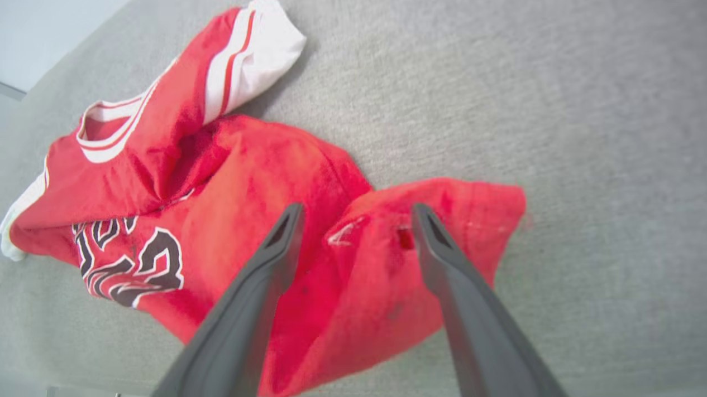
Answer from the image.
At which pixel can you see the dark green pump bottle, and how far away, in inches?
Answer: The camera can't see the dark green pump bottle from here.
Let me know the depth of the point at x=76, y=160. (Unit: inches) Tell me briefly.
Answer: From the lens, the point at x=76, y=160 is about 9.1 inches away.
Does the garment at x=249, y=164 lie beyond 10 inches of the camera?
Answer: No
